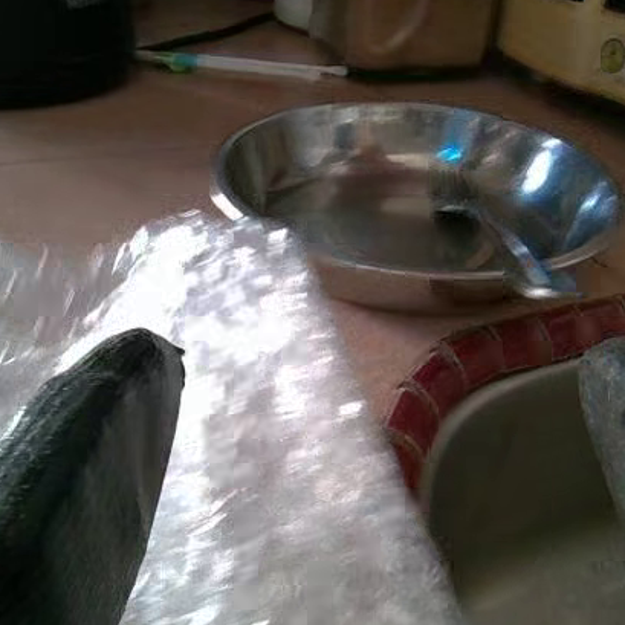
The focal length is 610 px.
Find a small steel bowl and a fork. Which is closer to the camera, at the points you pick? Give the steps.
Small steel bowl: at (341, 171), depth ≈ 29.7 cm
Fork: at (527, 275), depth ≈ 19.7 cm
Comparison: 19.7 < 29.7
Closer to the camera: fork
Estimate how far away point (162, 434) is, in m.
0.09
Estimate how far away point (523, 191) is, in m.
0.27
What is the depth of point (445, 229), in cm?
26.8
